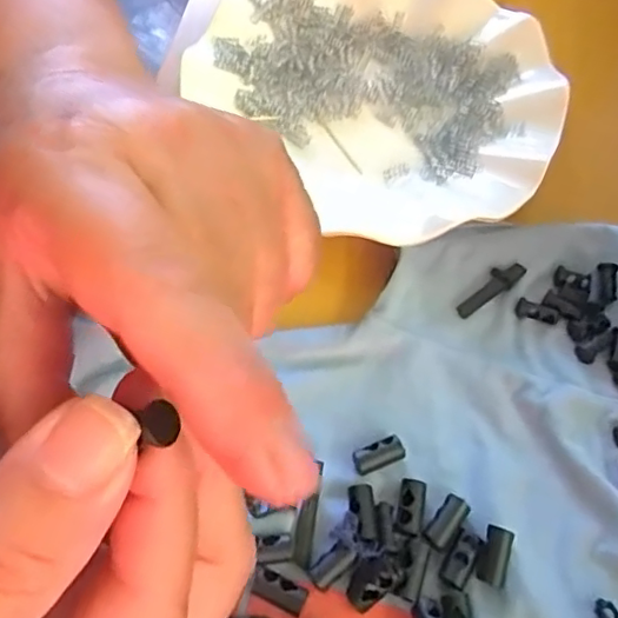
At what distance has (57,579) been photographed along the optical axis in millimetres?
118

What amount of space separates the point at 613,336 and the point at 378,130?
0.14 meters

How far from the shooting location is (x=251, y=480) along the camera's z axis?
0.11 m

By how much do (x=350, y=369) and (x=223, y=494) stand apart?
0.12m

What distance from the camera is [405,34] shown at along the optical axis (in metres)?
0.34

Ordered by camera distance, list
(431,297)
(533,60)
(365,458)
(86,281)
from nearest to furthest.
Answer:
(86,281)
(365,458)
(431,297)
(533,60)

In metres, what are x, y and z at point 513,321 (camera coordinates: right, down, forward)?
(0.085, 0.003, 0.278)

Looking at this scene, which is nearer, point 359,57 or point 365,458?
point 365,458

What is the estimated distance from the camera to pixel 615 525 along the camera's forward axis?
239 mm

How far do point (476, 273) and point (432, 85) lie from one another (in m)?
0.11

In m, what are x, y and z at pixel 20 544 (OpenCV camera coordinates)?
(-0.048, 0.038, 0.114)

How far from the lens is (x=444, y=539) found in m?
0.24

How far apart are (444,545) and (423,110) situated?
0.20 metres

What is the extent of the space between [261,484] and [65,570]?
0.04m

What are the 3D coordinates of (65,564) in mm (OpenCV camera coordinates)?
(-42, 43, 118)

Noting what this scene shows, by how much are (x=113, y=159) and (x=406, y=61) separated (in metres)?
0.25

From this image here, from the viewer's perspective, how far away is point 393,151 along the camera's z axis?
313mm

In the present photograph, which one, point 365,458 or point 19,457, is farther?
point 365,458

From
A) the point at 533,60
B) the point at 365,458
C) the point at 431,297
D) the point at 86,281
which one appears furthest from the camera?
the point at 533,60

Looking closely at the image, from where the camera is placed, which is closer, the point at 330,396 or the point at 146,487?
the point at 146,487

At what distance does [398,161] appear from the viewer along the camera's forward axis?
1.015 ft

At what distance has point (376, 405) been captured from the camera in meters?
0.26

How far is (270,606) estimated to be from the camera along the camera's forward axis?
0.23 meters
